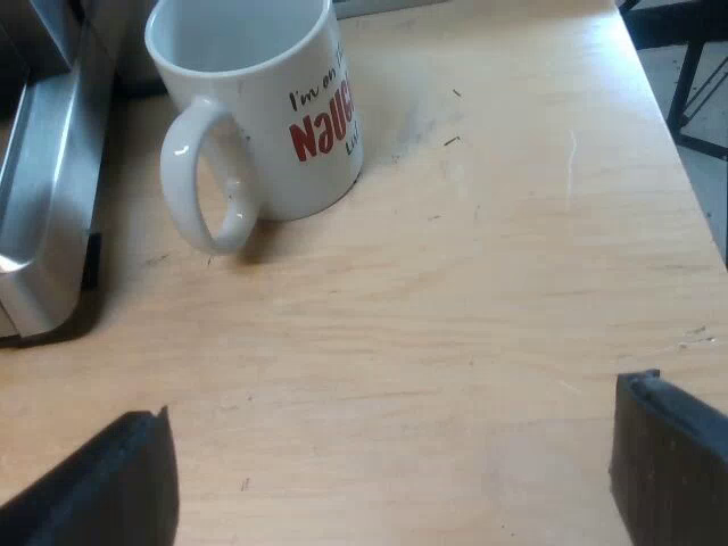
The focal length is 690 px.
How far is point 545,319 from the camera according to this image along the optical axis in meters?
0.300

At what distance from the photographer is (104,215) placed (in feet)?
1.214

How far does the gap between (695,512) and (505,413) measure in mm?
196

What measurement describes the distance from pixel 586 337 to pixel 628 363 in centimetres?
1.9

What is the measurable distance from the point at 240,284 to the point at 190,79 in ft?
0.326

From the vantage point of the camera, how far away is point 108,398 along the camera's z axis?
1.016 feet

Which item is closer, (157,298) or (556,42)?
(157,298)

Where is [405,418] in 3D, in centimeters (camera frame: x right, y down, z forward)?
(1.3, 5.4, 28.4)

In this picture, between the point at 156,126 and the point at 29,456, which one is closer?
the point at 29,456

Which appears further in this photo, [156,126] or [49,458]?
[156,126]

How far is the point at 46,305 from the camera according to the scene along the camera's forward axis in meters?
0.305

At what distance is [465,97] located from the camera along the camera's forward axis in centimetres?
38.1

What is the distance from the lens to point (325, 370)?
0.302m

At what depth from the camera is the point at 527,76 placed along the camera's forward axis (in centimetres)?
38.2

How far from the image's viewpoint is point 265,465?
282 mm

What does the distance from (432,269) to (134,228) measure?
0.158 metres

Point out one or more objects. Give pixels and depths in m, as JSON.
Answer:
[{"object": "white mug", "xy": [264, 108], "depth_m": 0.288}]

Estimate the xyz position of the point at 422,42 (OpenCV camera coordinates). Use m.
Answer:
(0.028, -0.143, 0.410)
